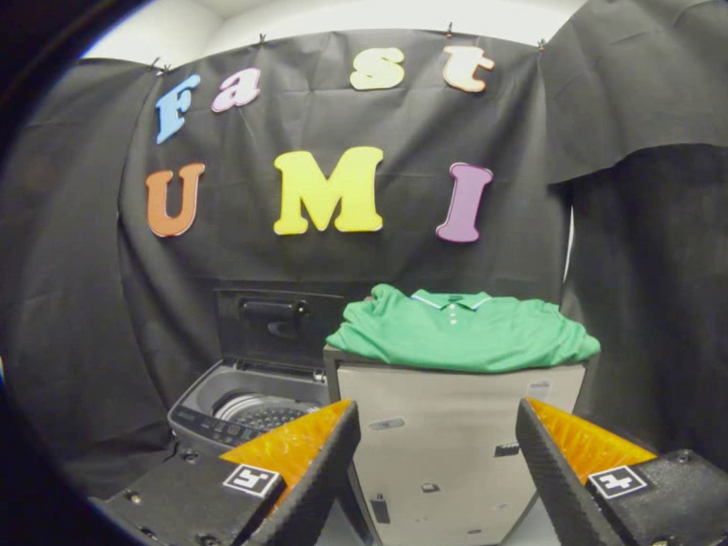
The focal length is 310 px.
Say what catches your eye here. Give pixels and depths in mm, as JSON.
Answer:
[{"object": "small grey top-loading washing machine", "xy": [245, 411], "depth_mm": 693}, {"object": "folded green polo shirt", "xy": [462, 330], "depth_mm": 440}, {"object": "beige cabinet", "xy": [451, 457], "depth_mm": 397}]

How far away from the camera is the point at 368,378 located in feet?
1.320

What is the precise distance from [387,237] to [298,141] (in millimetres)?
497

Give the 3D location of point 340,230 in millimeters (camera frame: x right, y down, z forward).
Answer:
(-80, -152, 976)

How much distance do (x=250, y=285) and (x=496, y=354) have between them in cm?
90.7

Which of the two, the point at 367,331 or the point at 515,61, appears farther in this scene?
the point at 515,61

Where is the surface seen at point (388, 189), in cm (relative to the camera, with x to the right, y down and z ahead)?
(6.8, -30.0, 94.1)

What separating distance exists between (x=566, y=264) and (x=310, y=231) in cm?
85.9

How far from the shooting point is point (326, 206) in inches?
37.95

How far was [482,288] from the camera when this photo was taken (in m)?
0.968

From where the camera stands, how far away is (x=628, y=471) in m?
0.045

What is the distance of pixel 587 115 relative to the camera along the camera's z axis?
1.824 ft

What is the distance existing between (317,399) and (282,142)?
0.909m

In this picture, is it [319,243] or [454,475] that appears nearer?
[454,475]

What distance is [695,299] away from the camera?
31.6 centimetres

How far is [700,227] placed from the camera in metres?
0.296

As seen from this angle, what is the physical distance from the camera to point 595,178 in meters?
0.660
